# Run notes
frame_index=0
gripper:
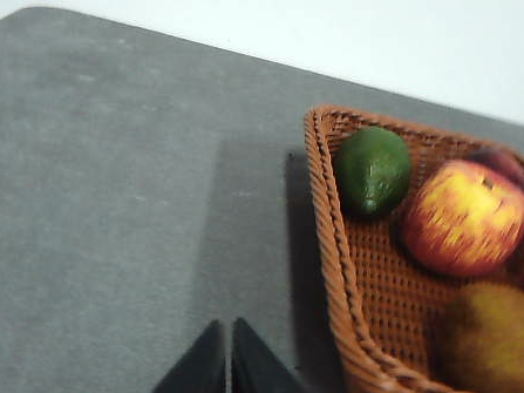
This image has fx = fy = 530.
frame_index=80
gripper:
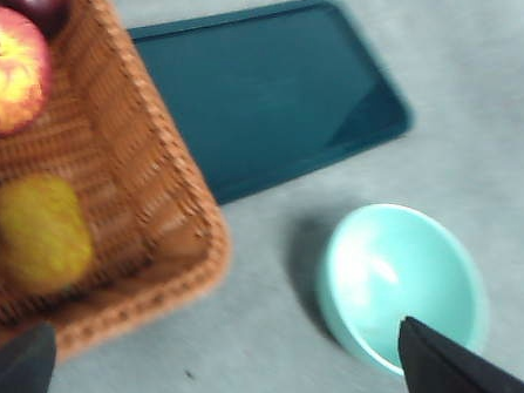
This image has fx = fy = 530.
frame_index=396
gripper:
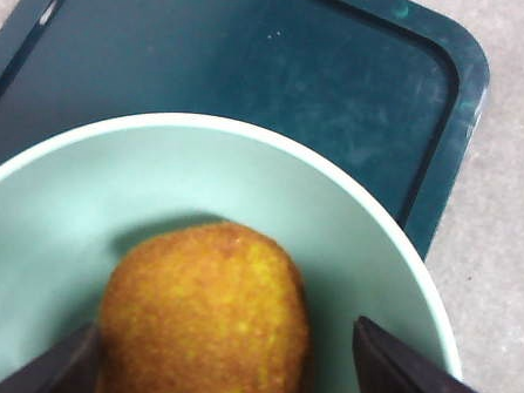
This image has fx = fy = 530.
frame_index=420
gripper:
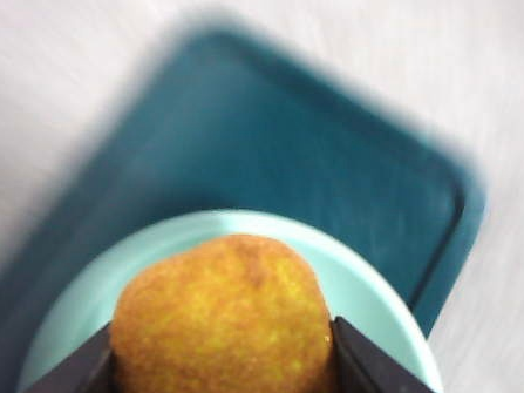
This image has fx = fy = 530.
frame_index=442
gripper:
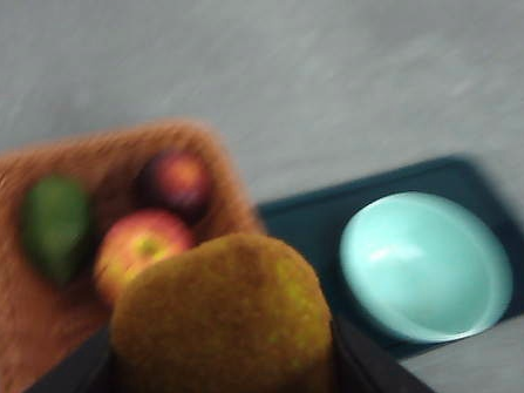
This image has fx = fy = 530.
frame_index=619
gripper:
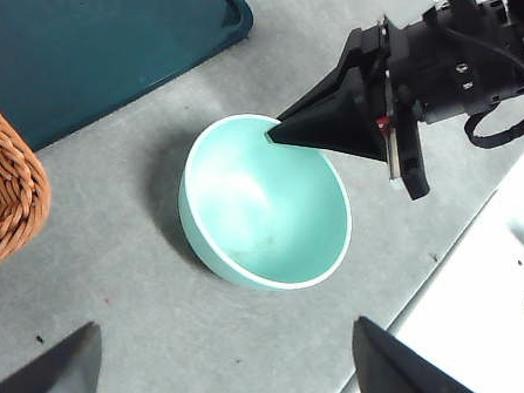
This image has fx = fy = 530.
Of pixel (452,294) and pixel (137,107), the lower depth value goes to pixel (137,107).
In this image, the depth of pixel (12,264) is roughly 0.299 meters.
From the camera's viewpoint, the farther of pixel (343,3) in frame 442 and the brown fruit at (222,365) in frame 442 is pixel (343,3) in frame 442.
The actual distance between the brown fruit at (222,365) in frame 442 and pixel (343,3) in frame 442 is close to 0.650 meters.
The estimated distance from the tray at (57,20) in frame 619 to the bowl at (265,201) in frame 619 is 0.198 meters.
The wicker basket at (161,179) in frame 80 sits 0.340 meters from the camera.
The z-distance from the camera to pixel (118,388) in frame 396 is 0.118 meters.
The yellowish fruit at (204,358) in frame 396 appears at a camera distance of 0.116 meters.
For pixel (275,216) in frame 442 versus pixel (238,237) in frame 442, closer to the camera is pixel (238,237) in frame 442.
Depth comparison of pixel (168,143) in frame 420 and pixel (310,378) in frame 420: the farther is pixel (168,143) in frame 420.
